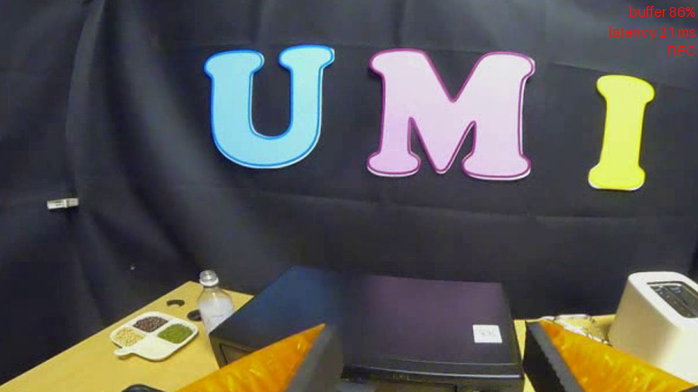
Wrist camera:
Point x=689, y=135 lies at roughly 26.2in from the camera.
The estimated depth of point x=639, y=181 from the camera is 28.3in.
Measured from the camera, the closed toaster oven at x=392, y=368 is 12.7in away.
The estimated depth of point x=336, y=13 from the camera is 31.2in.
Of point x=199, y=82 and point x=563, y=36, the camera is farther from point x=199, y=82.
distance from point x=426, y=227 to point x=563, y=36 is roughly 24.3in
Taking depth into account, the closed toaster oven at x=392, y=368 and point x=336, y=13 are 32.5in apart.
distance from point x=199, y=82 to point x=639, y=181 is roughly 45.0in
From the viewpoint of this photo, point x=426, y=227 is 33.1in away.
